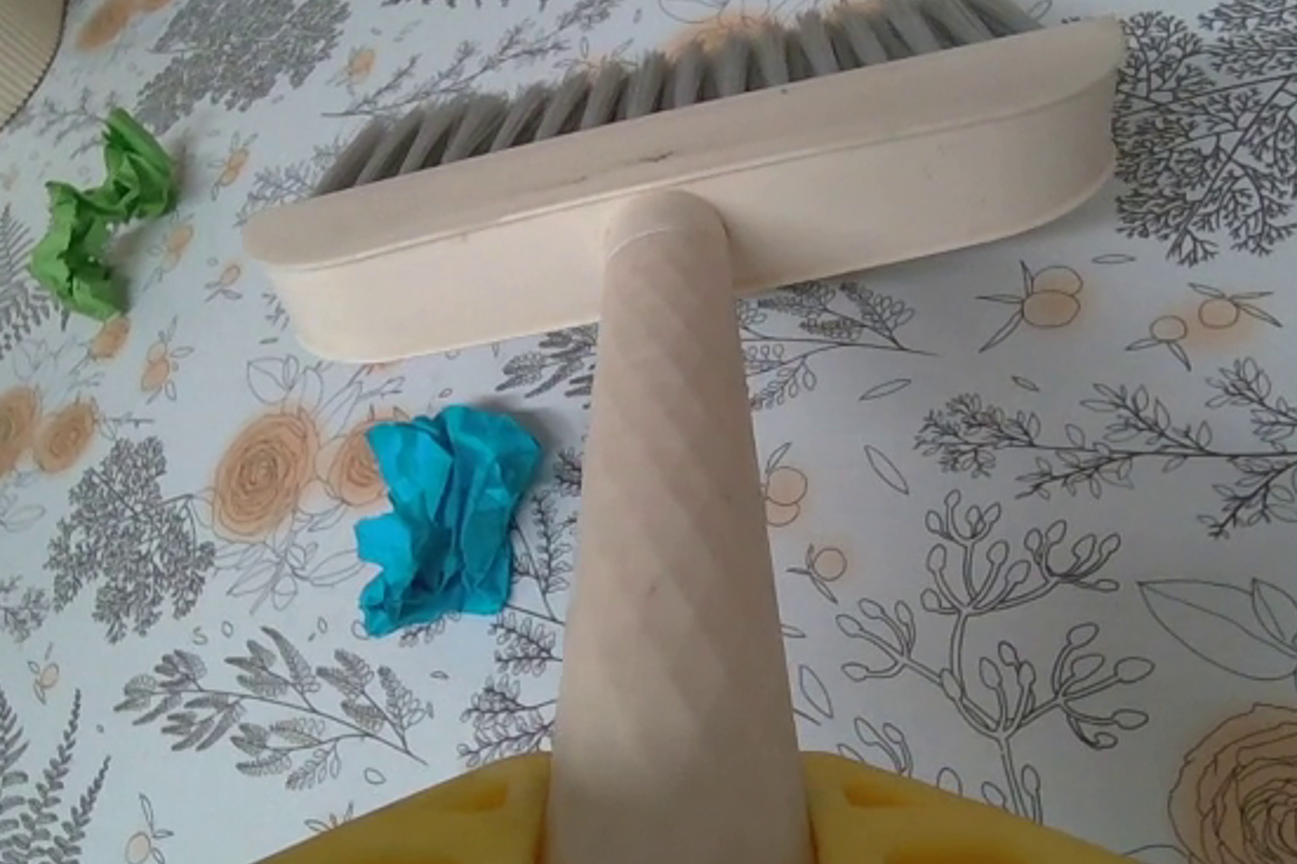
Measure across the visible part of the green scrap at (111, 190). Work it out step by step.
Actual size ≈ 7.1 cm
Edges: (59, 300), (142, 126)
Apparent size = √((142 − 59)² + (300 − 126)²) = 193 px
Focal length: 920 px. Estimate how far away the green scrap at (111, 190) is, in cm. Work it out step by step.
Depth = focal length × actual size / apparent size = 920 × 7.1 / 193 = 33.8 cm
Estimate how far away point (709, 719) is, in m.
0.078
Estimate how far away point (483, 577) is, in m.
0.215
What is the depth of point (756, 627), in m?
0.087
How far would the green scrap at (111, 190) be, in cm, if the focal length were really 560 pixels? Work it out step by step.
Depth = focal length × actual size / apparent size = 560 × 7.1 / 193 = 20.6 cm
